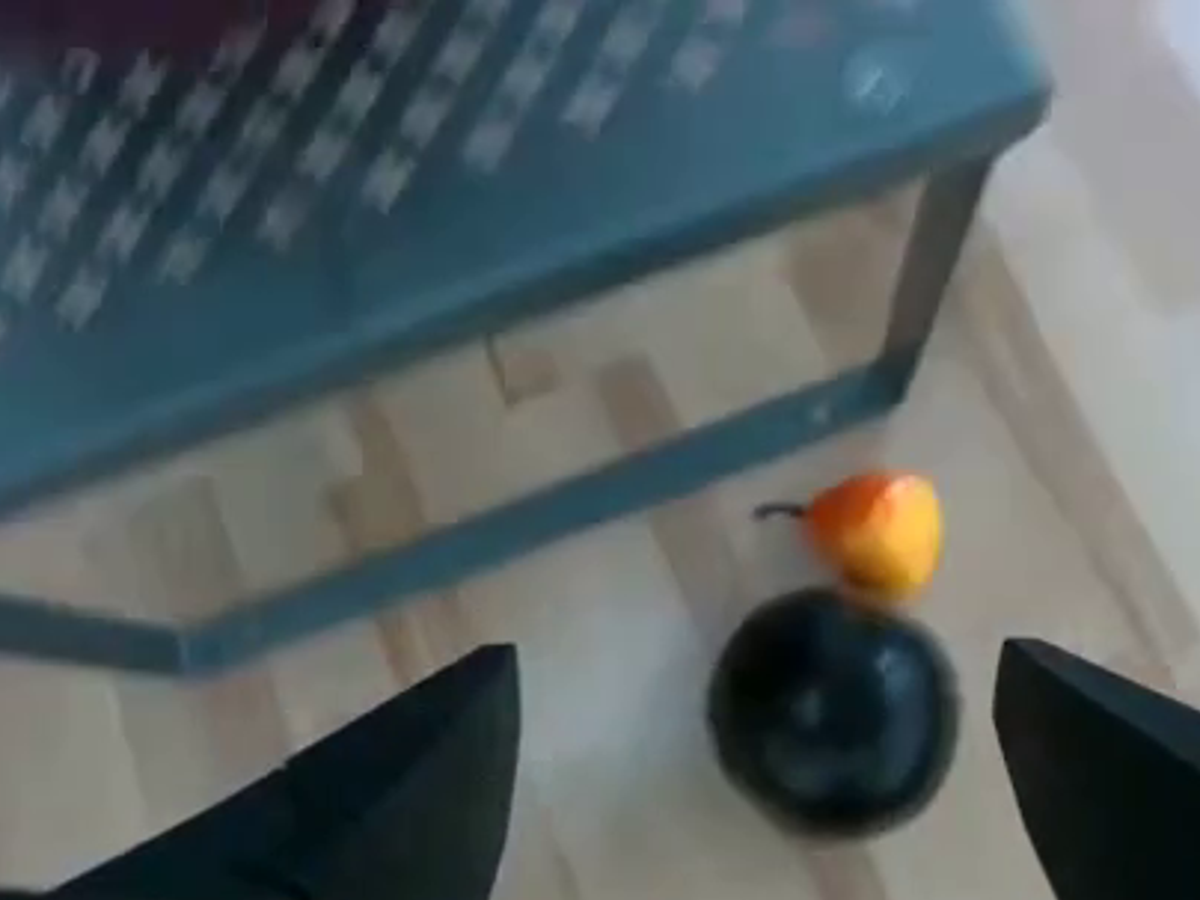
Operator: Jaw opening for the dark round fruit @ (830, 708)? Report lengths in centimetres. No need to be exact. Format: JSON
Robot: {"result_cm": 5}
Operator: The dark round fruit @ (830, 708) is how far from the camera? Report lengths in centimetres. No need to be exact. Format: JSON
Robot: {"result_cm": 21}
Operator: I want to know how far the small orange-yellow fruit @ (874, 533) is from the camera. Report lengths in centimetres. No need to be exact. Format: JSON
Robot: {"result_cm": 23}
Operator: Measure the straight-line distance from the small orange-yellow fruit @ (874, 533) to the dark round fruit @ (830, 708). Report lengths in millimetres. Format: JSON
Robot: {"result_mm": 48}
